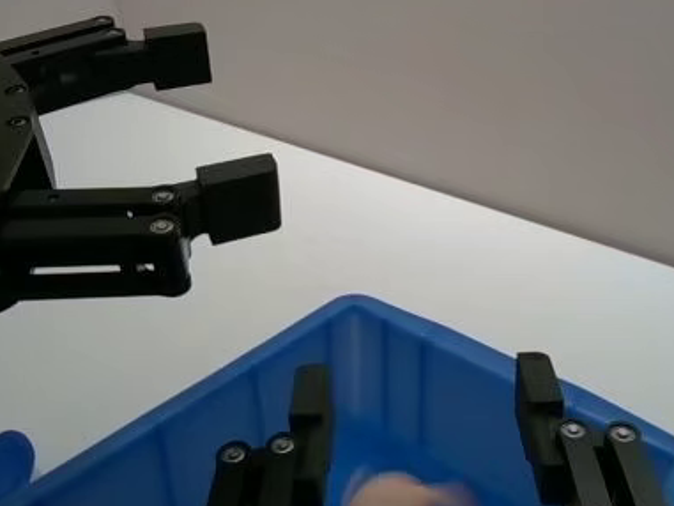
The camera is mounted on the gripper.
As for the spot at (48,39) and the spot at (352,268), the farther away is the spot at (352,268).
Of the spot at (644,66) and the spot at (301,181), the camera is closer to the spot at (644,66).
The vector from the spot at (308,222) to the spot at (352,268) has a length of 8cm.
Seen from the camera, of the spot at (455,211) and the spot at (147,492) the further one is the spot at (455,211).
